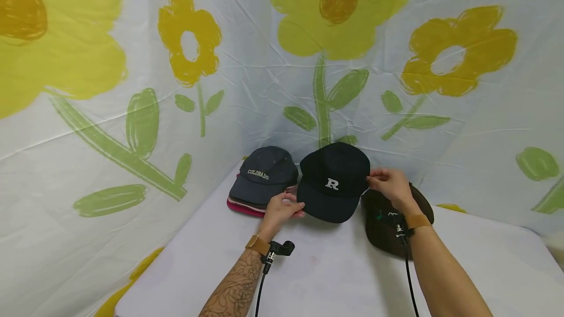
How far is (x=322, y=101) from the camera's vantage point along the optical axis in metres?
0.594

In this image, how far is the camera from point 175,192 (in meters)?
0.543

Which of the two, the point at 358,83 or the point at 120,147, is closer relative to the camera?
the point at 120,147

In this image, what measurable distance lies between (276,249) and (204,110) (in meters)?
0.425

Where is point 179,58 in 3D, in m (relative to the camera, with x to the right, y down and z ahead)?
(-0.213, -0.233, 0.431)

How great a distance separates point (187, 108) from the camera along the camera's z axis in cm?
49.5

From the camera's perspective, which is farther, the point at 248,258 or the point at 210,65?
the point at 210,65

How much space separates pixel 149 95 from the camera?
1.230 feet

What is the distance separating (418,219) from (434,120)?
0.287 meters

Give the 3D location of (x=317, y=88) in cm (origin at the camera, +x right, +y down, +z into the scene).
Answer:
(9.8, -21.3, 56.6)

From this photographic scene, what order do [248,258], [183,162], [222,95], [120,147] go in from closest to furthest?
1. [120,147]
2. [248,258]
3. [183,162]
4. [222,95]

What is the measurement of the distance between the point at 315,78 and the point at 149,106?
1.289ft

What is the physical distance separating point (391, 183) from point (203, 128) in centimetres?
50.9

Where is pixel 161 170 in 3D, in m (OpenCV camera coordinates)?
(-0.274, 0.032, 0.473)

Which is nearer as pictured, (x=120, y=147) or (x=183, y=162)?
(x=120, y=147)

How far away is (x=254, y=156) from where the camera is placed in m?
0.698

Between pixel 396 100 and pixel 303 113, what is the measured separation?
0.246 metres

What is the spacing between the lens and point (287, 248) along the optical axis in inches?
18.40

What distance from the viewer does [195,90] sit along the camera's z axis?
49.7cm

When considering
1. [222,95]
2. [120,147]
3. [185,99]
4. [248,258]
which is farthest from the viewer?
[222,95]

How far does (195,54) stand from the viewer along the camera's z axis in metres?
0.463

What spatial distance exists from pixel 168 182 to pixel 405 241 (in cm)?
55.4

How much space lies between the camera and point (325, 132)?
65.1 cm
